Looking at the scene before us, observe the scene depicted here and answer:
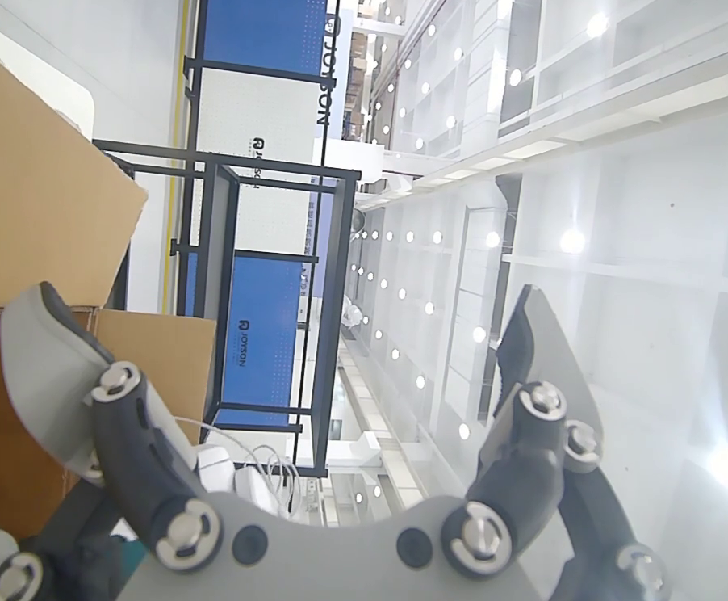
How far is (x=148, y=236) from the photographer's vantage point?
2.524 meters

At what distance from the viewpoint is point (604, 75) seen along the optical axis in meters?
3.715

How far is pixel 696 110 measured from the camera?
368.7 centimetres

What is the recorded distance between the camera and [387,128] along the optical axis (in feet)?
19.979

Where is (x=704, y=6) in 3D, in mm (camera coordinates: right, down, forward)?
(2962, -2523, 3110)

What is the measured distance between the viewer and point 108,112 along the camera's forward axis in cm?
171.1

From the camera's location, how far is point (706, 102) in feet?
12.024

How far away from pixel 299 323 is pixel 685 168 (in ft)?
12.985

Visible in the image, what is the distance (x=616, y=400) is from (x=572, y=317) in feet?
3.003

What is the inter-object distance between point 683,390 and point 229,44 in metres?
4.843

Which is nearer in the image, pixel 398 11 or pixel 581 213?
pixel 581 213

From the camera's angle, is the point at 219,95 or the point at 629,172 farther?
the point at 629,172

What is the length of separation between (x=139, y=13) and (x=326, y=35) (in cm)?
140.8

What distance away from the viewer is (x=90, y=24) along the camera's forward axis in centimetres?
142.1

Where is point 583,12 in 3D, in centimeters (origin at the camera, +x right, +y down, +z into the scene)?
(223.9, -290.8, 374.6)

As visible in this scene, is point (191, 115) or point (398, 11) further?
point (398, 11)

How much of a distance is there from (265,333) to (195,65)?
2140 mm

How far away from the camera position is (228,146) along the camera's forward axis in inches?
113.21

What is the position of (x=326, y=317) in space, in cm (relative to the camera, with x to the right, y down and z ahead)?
(-10.2, 4.7, 105.4)

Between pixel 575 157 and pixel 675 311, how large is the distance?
74.35 inches

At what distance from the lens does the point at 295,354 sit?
3309 mm

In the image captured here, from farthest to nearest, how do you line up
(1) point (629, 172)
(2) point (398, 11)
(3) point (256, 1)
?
1. (2) point (398, 11)
2. (1) point (629, 172)
3. (3) point (256, 1)

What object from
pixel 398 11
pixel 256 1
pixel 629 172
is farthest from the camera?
pixel 398 11
